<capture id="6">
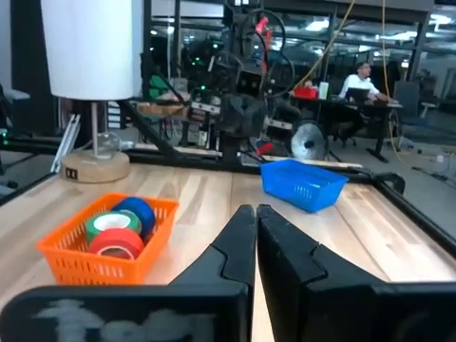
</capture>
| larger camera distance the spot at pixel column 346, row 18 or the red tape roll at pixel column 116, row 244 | The spot at pixel column 346, row 18 |
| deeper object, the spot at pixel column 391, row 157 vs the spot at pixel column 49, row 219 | The spot at pixel column 391, row 157 |
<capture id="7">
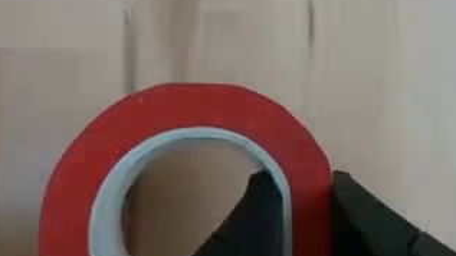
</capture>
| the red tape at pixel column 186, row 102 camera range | 0.10 m |
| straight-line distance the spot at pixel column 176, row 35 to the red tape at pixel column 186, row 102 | 0.04 m |
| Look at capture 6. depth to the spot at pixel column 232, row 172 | 0.76 m |
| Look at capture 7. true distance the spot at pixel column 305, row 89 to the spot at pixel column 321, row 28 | 0.02 m |
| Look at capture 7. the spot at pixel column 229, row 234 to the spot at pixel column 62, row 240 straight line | 0.04 m |
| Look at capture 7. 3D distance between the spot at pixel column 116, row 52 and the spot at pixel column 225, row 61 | 0.03 m |
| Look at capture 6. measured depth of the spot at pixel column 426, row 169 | 3.89 m |
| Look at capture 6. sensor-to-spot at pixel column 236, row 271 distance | 0.06 m |
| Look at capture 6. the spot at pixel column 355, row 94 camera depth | 4.20 m |
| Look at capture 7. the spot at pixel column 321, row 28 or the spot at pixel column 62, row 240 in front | The spot at pixel column 62, row 240 |
